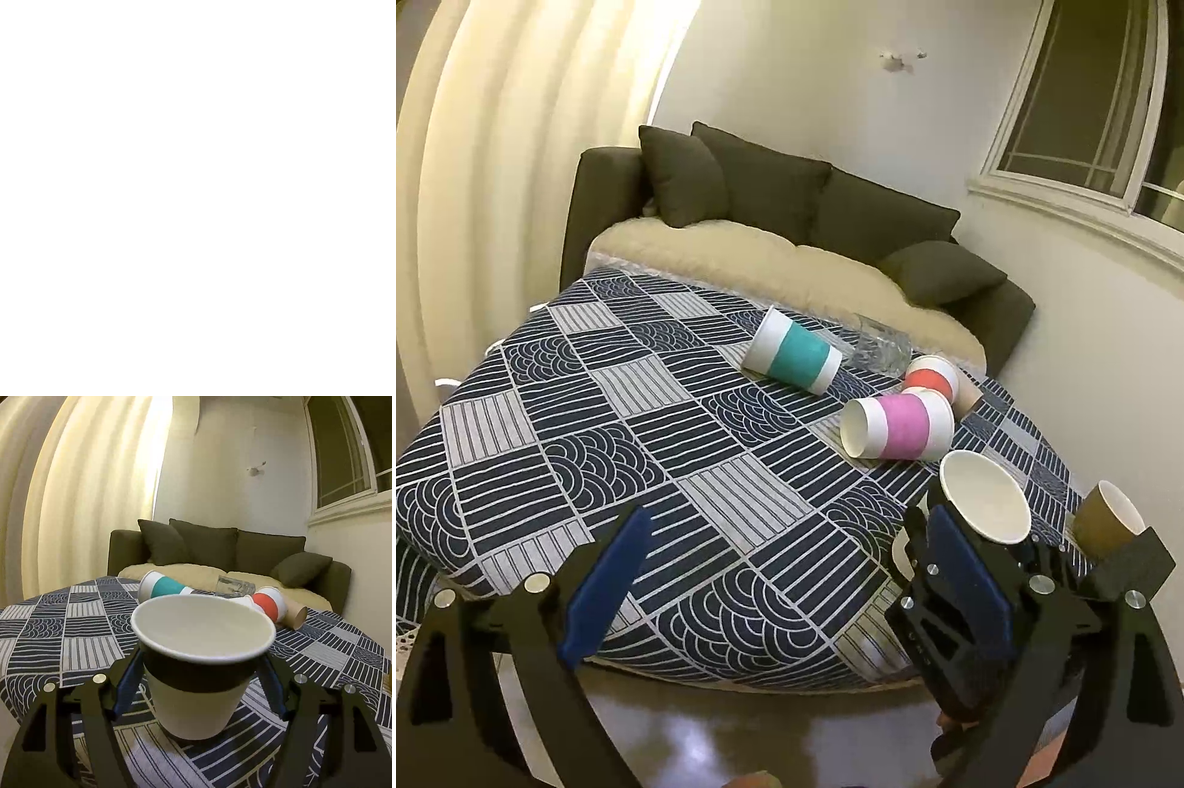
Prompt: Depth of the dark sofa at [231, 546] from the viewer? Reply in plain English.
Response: The distance from the camera to the dark sofa at [231, 546] is 134.7 centimeters.

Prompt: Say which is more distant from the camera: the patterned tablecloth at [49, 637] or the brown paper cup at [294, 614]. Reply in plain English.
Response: For the patterned tablecloth at [49, 637] versus the brown paper cup at [294, 614], the deeper object is the brown paper cup.

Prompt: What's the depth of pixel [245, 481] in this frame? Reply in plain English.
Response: Pixel [245, 481] is at a depth of 134.6 centimeters.

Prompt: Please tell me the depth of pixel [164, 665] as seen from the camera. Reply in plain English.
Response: By my estimate, pixel [164, 665] is 7.1 centimeters from the camera.

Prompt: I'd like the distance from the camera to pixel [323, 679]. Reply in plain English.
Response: The scene depth at pixel [323, 679] is 16.9 centimeters.

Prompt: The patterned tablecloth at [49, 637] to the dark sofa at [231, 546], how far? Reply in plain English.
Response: The real-world distance between the patterned tablecloth at [49, 637] and the dark sofa at [231, 546] is approximately 131.2 centimeters.

